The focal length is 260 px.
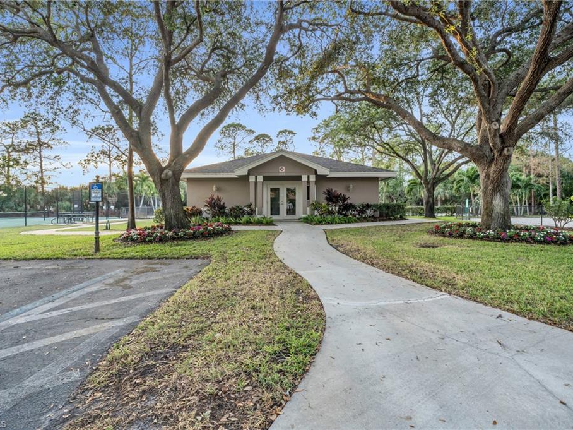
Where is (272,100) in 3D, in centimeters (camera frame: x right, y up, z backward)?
(-65, 518, -1190)

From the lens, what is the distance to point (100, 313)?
3418 mm

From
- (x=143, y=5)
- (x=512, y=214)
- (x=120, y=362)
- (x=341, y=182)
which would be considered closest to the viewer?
(x=120, y=362)

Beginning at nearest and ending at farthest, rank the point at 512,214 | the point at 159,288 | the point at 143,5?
the point at 159,288
the point at 143,5
the point at 512,214

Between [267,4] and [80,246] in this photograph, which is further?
[267,4]

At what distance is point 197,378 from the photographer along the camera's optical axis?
2.08 m

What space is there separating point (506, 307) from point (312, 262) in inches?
136

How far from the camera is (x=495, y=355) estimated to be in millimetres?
2346

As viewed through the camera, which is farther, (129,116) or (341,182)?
(341,182)

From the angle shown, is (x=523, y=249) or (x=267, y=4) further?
(x=267, y=4)

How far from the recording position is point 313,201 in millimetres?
15243

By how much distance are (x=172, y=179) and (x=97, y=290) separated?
20.8 feet

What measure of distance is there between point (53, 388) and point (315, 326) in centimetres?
232

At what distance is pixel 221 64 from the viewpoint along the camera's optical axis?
11118mm

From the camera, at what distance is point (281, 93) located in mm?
11656

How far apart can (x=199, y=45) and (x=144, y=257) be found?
8708 mm

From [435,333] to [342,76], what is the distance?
36.0 ft

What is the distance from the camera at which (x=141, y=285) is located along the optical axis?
15.0 feet

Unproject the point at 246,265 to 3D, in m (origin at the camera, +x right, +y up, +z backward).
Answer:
(-0.87, -1.09, -5.68)

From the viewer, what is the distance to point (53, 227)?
1589 cm

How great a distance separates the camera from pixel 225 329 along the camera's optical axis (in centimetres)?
289

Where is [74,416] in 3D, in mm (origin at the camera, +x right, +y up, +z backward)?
(-1411, -1340, -1750)

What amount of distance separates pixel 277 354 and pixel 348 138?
755 inches
